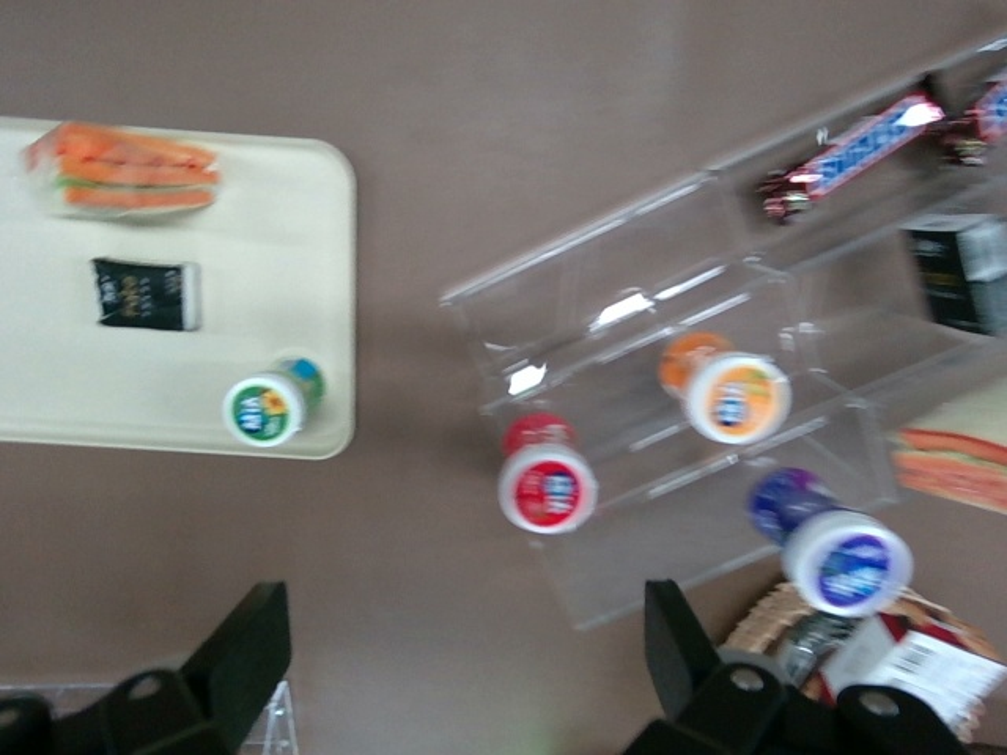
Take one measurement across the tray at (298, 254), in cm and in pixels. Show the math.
Physical size ≈ 27.2 cm
Edges: (167, 449), (186, 131)
Size in pixels = √((186 - 167)² + (449 - 131)²) = 319 px
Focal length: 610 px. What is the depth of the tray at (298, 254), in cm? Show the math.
Distance from the camera = focal length · physical size / size in pixels = 610 · 27.2 / 319 = 52.0 cm
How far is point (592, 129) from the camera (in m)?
0.476
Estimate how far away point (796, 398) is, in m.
0.527
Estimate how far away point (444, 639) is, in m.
0.592
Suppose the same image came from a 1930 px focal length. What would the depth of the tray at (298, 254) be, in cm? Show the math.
Distance from the camera = focal length · physical size / size in pixels = 1930 · 27.2 / 319 = 164.6 cm
